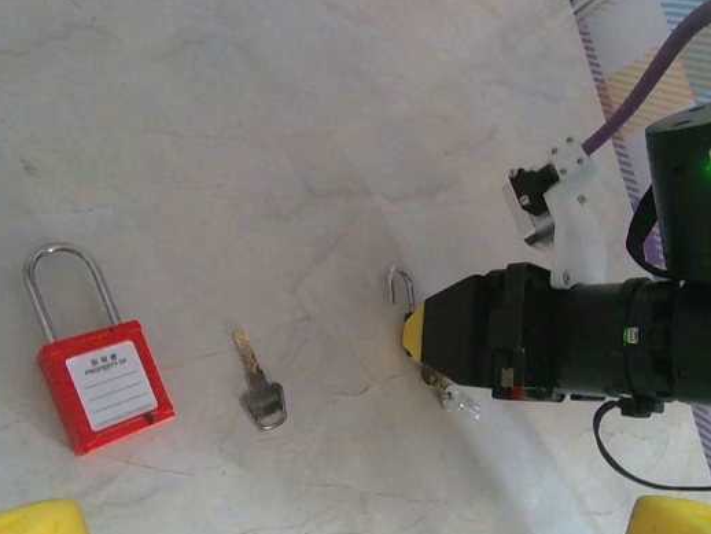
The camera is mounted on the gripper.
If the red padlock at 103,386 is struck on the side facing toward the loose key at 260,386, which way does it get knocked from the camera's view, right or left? Left
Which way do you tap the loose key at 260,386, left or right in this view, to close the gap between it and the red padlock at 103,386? Left
